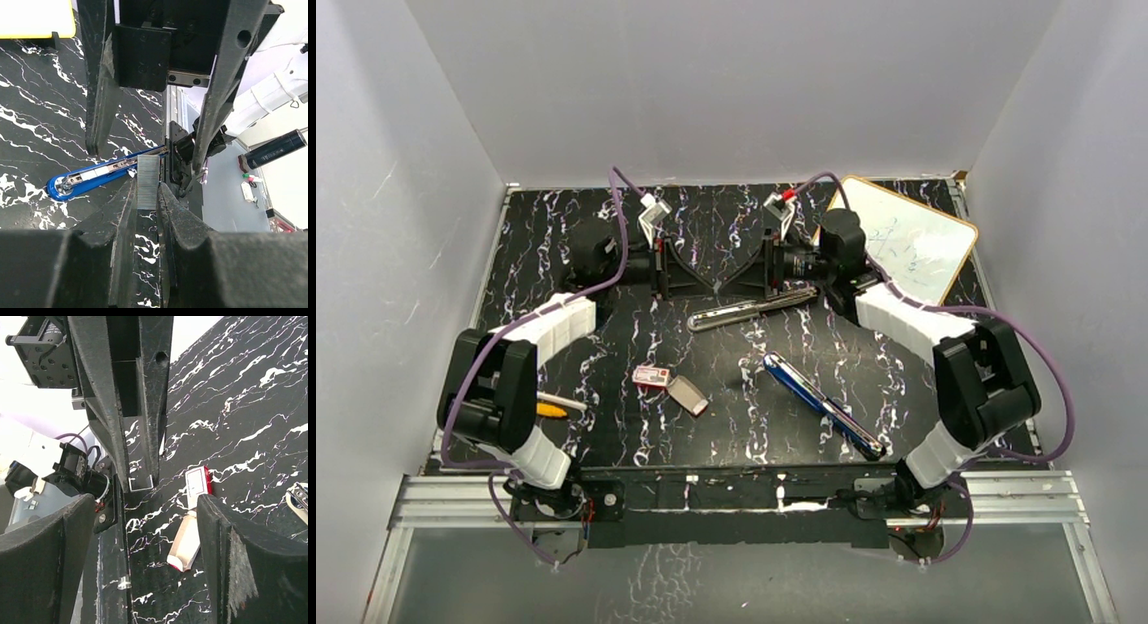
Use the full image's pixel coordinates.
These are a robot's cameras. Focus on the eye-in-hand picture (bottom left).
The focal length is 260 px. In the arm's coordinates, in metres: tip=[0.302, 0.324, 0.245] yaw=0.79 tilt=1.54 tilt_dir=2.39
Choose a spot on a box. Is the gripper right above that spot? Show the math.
Box: at (197, 485)
Where the gripper would land: (279, 575)
Offset right in the image ≈ -0.077 m
Offset up in the image ≈ 0.145 m
Image right, in the arm's axes = (cos(yaw), sin(yaw)) = (cos(0.79), sin(0.79)) = (0.704, 0.710)
Image up, in the arm's axes = (-sin(yaw), cos(yaw)) = (-0.710, 0.704)
Move = offset right × image right + offset up × image up = -0.077 × (0.704, 0.710) + 0.145 × (-0.710, 0.704) = (-0.157, 0.047) m
Goal = tip + move = (0.302, 0.324) + (-0.157, 0.047) = (0.145, 0.371) m
Length of the move = √((-0.157)² + 0.047²) = 0.164 m
Lined up (within 0.02 m)? 0.164 ≥ 0.02, so no
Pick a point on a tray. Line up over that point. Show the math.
Tray: at (184, 545)
Where the gripper would land: (279, 575)
Offset right in the image ≈ -0.119 m
Offset up in the image ≈ 0.062 m
Image right, in the arm's axes = (cos(yaw), sin(yaw)) = (cos(0.79), sin(0.79)) = (0.704, 0.710)
Image up, in the arm's axes = (-sin(yaw), cos(yaw)) = (-0.710, 0.704)
Move = offset right × image right + offset up × image up = -0.119 × (0.704, 0.710) + 0.062 × (-0.710, 0.704) = (-0.128, -0.041) m
Goal = tip + move = (0.302, 0.324) + (-0.128, -0.041) = (0.174, 0.283) m
Length of the move = √((-0.128)² + (-0.041)²) = 0.134 m
Already lined up (within 0.02 m)? 0.134 ≥ 0.02, so no
